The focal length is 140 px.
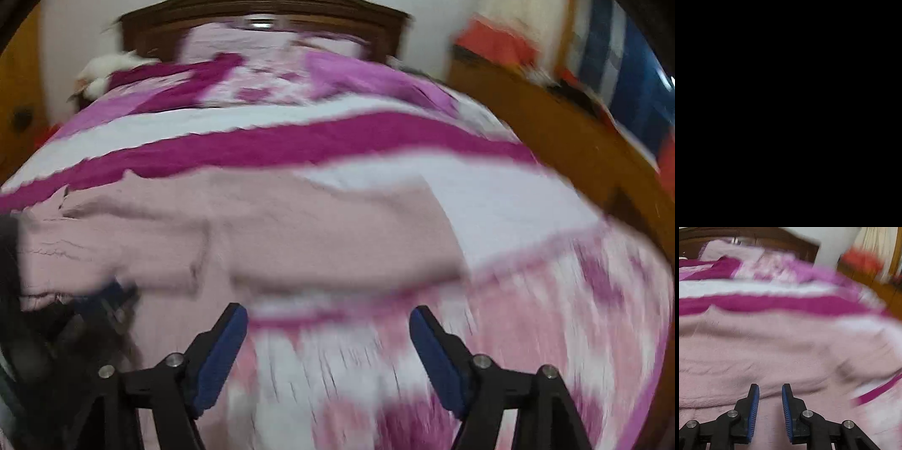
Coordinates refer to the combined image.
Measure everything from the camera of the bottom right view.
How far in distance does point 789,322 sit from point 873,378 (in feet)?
0.566

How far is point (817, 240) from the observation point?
156.7 cm

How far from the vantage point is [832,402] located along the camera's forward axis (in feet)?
0.444

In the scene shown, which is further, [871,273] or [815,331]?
[871,273]

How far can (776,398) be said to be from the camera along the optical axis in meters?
0.124

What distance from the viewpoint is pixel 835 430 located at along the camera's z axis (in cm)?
6.3

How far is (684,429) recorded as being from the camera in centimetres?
4.4

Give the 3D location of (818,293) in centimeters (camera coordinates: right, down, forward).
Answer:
(10.5, -16.6, 47.0)

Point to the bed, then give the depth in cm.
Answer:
(749, 291), 38.7 cm

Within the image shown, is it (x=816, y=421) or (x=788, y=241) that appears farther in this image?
(x=788, y=241)

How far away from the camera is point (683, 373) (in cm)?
11.2

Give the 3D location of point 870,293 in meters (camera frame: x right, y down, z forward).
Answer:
(0.466, -0.270, 0.653)

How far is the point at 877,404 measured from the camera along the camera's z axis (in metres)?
0.147

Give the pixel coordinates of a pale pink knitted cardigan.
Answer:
[727,359]

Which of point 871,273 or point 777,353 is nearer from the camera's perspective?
point 777,353

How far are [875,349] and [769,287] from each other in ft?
1.240

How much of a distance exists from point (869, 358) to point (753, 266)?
716 millimetres

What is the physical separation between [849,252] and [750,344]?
7.636 ft

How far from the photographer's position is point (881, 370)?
204 millimetres
